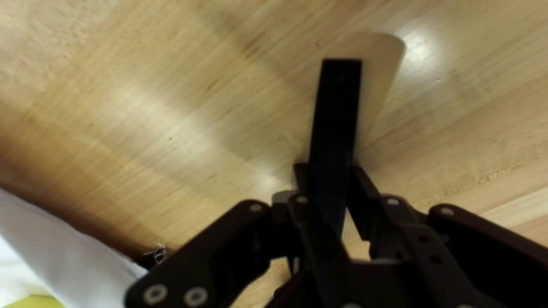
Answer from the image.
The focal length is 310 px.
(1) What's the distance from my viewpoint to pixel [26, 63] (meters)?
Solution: 0.132
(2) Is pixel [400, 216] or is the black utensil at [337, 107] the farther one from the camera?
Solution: black utensil at [337, 107]
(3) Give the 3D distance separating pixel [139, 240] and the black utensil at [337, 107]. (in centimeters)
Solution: 15.7
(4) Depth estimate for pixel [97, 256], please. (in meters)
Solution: 0.182
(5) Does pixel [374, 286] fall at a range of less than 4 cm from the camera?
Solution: No
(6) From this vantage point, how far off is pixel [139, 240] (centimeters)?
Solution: 20.9
